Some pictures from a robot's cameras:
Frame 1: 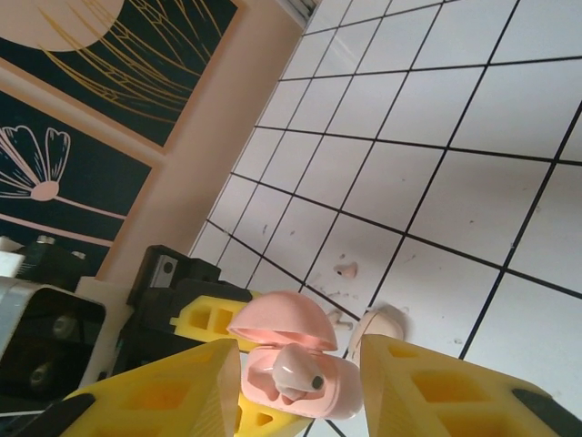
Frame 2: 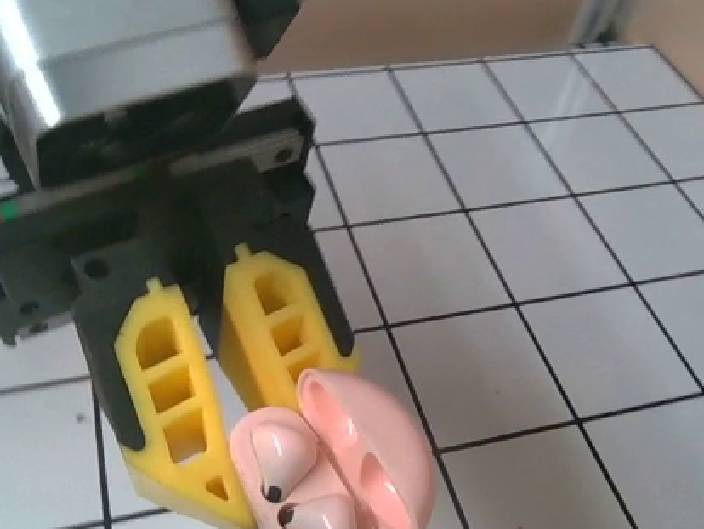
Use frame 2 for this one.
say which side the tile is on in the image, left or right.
Right
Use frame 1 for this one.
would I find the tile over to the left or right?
Right
